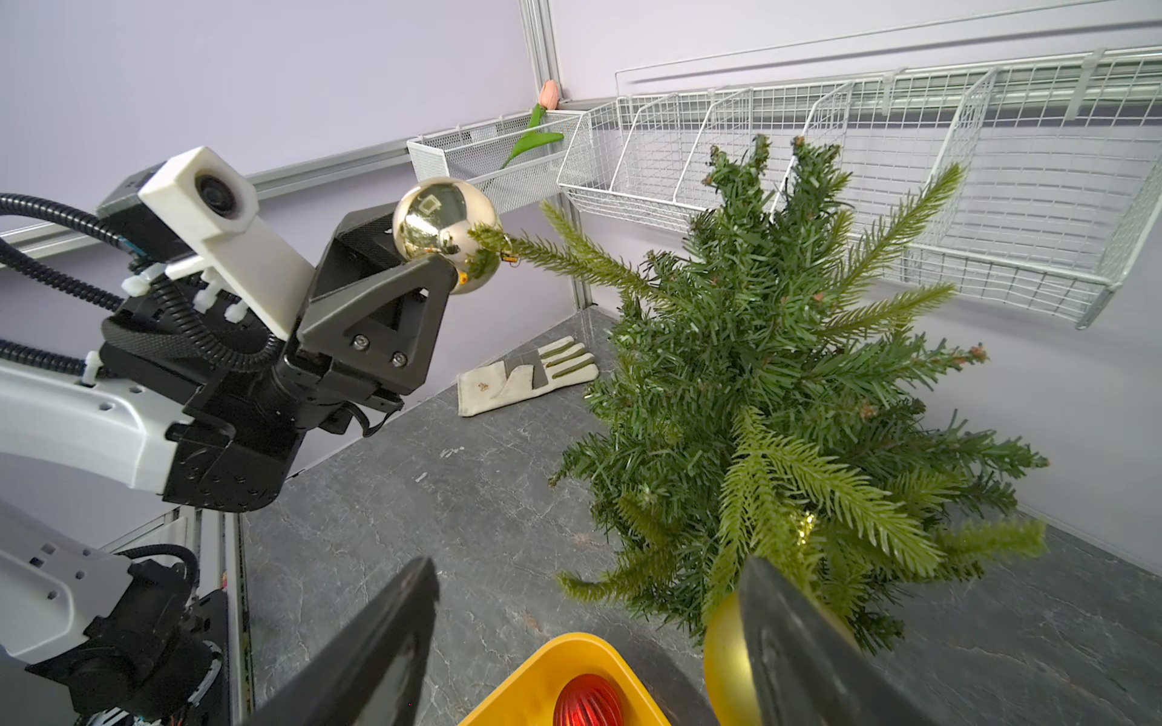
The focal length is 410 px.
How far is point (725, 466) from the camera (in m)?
0.24
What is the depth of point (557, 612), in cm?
43.1
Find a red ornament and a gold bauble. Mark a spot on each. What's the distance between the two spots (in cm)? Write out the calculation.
Red ornament: at (587, 702), depth ≈ 32.2 cm
Gold bauble: at (445, 205), depth ≈ 19.6 cm
Offset across the image ≈ 33.1 cm
Depth offset = 32.2 - 19.6 = 12.6 cm
Distance = √(offset across the image² + depth offset²) = √(33.1² + 12.6²) = 35.4 cm
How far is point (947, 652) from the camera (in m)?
0.36
